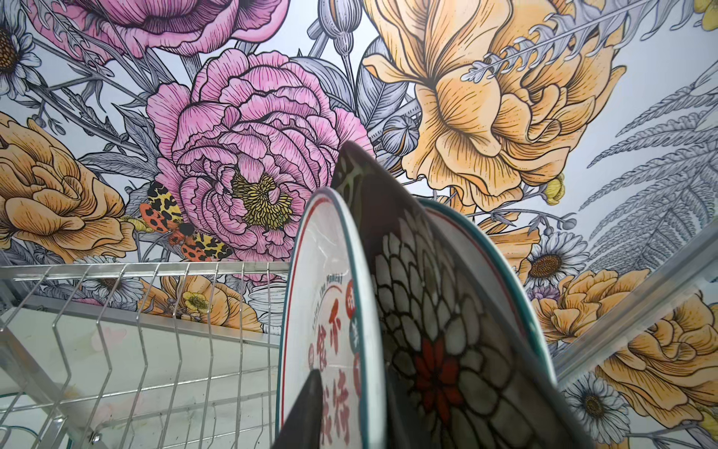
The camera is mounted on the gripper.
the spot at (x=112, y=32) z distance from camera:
0.291 metres
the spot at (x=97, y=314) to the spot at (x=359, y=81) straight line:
0.668 metres
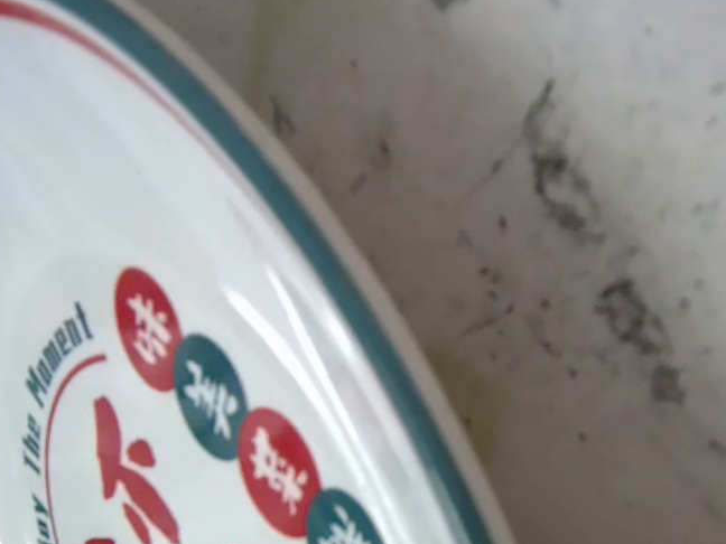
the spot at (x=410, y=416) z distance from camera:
0.067 metres
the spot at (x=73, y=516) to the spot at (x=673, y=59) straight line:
0.143 metres
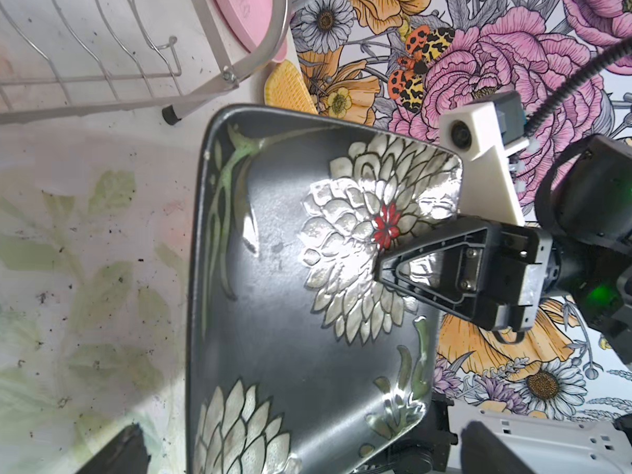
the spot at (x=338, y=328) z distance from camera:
0.206 metres
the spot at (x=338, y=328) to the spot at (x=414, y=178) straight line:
0.099 metres
